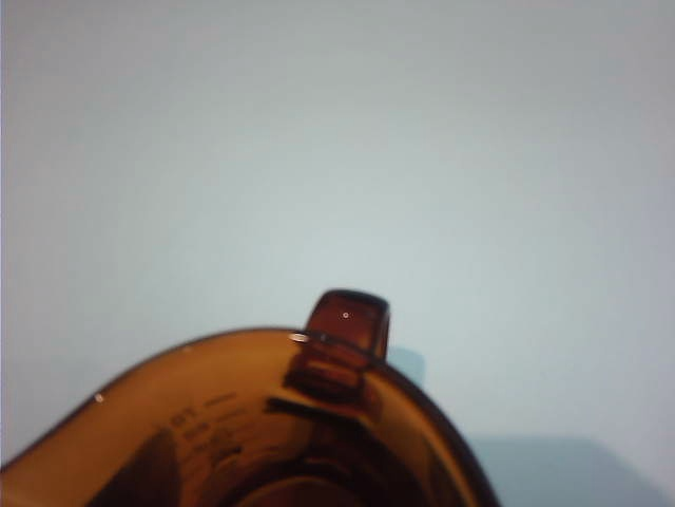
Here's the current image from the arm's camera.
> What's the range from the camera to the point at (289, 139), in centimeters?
Roughly 19.1 centimeters.
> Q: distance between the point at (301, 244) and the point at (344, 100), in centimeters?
Close to 7.5 centimeters.
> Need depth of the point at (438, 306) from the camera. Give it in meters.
Maybe 0.138 meters.
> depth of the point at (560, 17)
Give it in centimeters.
Somewhere near 21.2 centimeters.
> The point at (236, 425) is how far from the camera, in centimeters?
8.4 centimeters or so.
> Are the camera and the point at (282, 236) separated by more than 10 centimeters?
Yep
